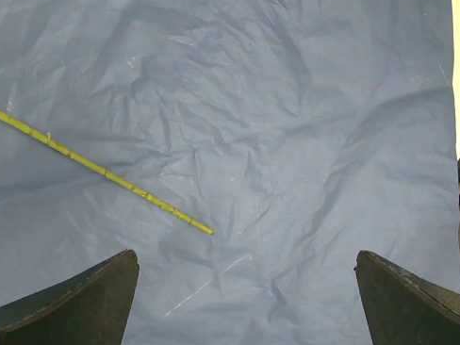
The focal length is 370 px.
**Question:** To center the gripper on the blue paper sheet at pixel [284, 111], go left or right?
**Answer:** Right

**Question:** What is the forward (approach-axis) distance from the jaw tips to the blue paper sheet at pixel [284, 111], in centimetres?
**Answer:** 18.9 cm

